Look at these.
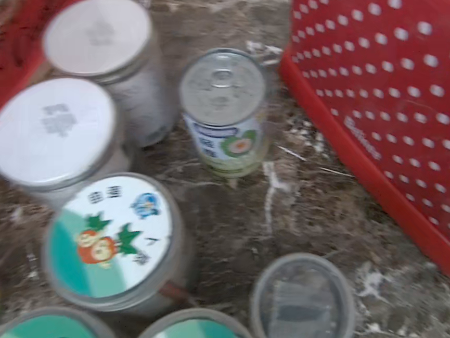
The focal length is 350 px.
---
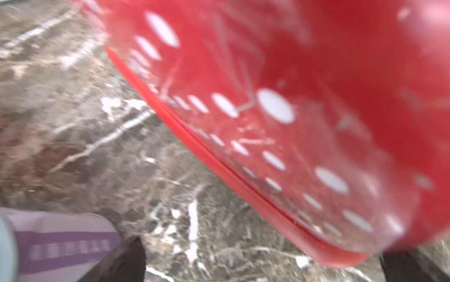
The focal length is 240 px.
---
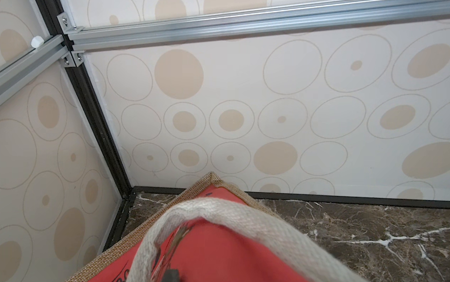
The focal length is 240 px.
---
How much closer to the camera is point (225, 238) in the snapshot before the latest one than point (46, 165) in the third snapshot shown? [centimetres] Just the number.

20.5

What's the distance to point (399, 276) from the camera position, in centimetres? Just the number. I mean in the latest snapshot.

53.7

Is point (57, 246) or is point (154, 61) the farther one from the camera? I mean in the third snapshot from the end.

point (154, 61)

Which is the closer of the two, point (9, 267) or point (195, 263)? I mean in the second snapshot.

point (9, 267)

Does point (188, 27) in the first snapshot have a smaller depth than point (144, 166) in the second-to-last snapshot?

No

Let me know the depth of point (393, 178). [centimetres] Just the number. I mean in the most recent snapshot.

67.3

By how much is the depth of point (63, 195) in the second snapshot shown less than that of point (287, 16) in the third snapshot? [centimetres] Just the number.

18.7

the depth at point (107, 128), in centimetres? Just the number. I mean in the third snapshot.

56.4

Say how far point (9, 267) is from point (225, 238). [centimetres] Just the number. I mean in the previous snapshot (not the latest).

11.3

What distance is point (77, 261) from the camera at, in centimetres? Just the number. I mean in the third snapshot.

48.4

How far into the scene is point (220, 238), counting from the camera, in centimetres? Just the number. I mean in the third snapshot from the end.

31.5

